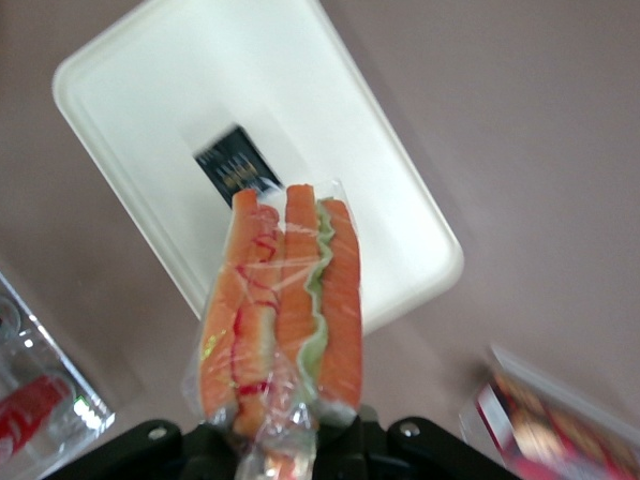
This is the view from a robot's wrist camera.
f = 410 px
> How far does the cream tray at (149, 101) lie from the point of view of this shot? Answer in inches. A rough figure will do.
16 in
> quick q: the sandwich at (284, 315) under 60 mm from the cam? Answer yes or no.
no
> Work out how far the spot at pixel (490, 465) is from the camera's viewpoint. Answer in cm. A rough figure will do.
9 cm
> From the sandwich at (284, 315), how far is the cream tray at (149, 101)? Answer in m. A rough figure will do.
0.37 m
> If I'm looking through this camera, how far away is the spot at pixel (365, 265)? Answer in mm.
422 mm
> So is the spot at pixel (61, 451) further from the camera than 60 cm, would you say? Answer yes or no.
no
